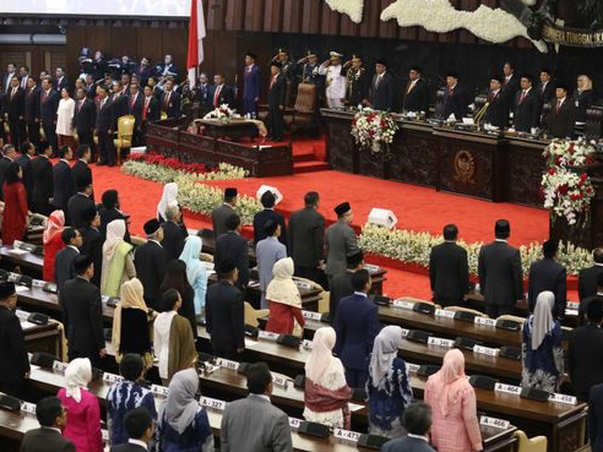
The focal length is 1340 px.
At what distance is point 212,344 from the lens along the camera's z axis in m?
9.66

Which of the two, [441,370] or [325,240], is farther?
[325,240]

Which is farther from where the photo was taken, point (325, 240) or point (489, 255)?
point (325, 240)

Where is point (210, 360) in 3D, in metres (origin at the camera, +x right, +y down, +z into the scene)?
(-0.63, 0.93, 9.19)

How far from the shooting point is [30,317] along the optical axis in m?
10.4

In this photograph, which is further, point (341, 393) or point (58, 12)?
point (58, 12)

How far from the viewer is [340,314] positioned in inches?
355

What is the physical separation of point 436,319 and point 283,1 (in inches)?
477

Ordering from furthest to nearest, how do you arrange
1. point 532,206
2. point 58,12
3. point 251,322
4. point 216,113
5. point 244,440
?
point 58,12 > point 216,113 > point 532,206 > point 251,322 > point 244,440

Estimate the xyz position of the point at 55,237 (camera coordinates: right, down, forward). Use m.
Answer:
(-2.22, 0.10, 12.07)

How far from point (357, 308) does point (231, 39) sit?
15227 millimetres

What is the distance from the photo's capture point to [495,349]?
32.0ft

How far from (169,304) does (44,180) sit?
7.80 m

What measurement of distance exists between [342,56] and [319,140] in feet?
5.50

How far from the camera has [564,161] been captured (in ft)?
46.0

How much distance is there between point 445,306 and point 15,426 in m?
4.65

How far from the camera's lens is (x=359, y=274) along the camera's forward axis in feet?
29.4

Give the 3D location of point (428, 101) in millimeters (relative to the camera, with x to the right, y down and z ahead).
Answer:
(1772, -1746, 18804)

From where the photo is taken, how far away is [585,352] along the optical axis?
886 centimetres

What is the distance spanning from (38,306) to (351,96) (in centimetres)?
1033

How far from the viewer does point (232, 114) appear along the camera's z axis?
812 inches

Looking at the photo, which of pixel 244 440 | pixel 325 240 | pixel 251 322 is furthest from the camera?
pixel 325 240

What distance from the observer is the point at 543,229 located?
1538 centimetres
